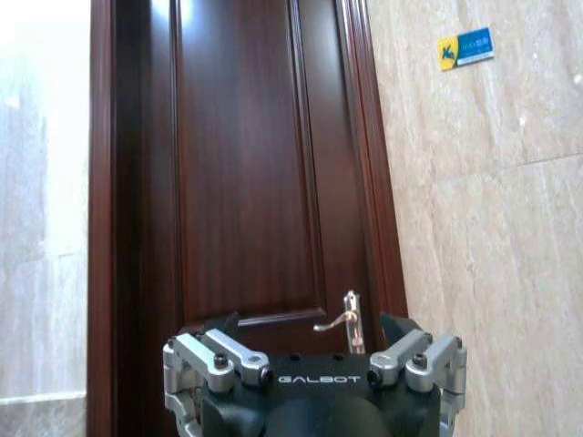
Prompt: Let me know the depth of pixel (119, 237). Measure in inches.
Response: 33 inches

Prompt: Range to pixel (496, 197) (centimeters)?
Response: 68 centimeters

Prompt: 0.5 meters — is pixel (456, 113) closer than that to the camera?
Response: No

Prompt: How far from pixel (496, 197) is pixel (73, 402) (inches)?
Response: 44 inches

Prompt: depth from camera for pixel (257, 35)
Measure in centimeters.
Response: 94 centimeters

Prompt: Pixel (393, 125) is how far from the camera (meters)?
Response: 0.75 meters

